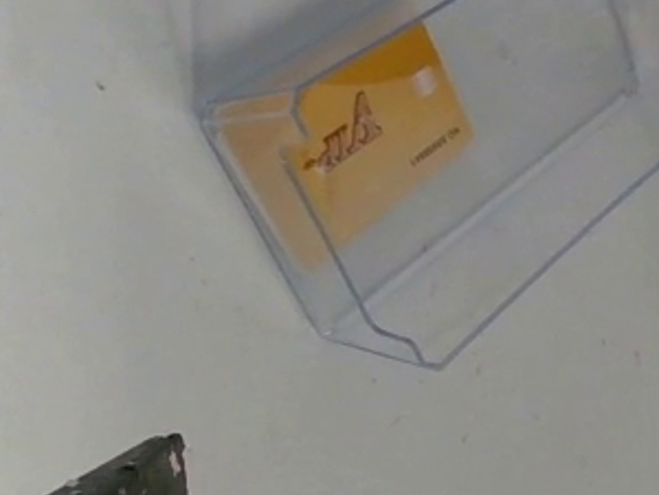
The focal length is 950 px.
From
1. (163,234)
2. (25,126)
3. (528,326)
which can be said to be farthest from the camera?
(528,326)

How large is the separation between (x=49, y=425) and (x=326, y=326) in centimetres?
9.8

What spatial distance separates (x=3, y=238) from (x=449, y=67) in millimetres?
170

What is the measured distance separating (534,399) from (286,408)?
12.1 centimetres

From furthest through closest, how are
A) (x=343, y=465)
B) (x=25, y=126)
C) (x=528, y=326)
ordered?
(x=528, y=326)
(x=343, y=465)
(x=25, y=126)

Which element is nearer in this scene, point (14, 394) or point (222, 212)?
point (14, 394)

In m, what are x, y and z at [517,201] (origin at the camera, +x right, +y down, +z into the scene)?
(0.078, -0.019, 0.383)

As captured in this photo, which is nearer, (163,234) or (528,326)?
(163,234)

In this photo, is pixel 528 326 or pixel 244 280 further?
pixel 528 326

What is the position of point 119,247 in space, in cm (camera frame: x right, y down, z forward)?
(-6.2, 0.1, 29.9)

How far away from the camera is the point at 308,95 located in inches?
12.50

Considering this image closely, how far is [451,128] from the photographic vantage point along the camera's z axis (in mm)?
348

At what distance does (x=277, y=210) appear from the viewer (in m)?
0.318

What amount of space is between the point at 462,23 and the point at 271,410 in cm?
16.1

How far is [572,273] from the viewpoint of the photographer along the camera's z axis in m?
0.402

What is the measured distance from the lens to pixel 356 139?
0.326m

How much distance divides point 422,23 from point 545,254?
0.109m

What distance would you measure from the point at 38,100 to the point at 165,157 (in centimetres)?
4.0

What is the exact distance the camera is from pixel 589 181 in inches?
15.92

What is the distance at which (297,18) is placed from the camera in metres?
0.326

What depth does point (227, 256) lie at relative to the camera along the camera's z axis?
0.317 meters

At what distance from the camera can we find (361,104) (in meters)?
0.326

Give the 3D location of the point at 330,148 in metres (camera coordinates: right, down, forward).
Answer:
(0.002, -0.032, 0.321)
